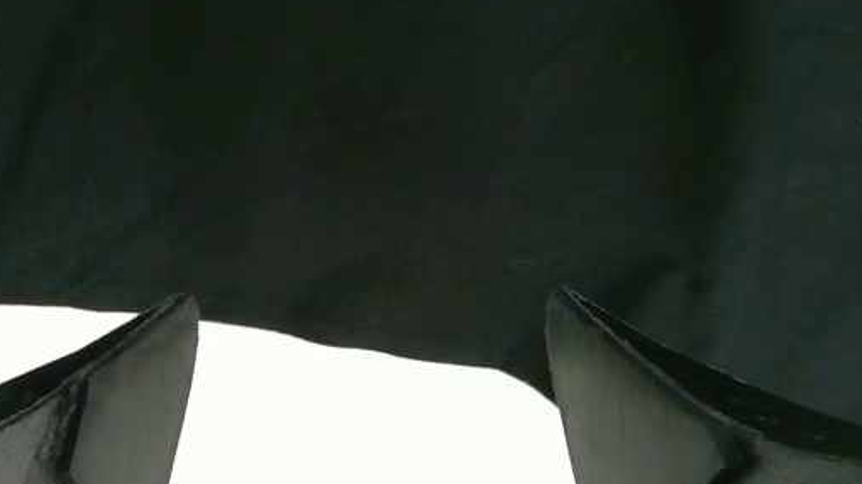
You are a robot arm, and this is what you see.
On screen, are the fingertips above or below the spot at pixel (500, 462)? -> above
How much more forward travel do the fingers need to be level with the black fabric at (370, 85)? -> approximately 0.05 meters
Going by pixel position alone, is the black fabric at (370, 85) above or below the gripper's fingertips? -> above
